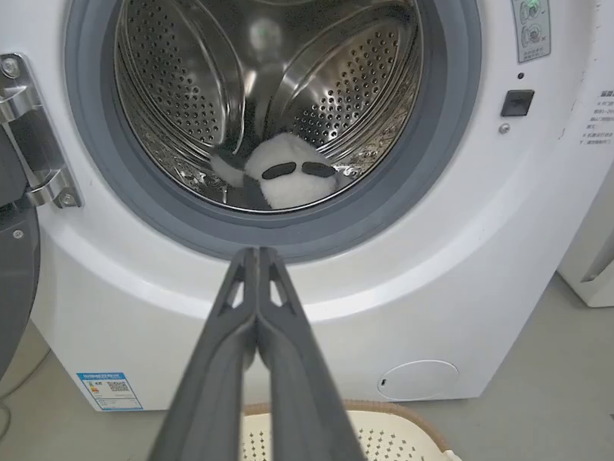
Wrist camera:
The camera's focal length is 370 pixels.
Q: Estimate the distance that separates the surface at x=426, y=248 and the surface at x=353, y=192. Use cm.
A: 10.0 centimetres
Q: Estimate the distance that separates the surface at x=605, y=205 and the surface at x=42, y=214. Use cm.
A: 87.5 centimetres
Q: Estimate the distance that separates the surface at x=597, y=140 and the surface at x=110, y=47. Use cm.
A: 41.3 centimetres
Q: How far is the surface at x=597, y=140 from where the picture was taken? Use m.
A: 0.338 metres
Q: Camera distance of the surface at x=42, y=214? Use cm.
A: 33.0 centimetres
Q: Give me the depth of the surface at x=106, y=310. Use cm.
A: 40.5 centimetres
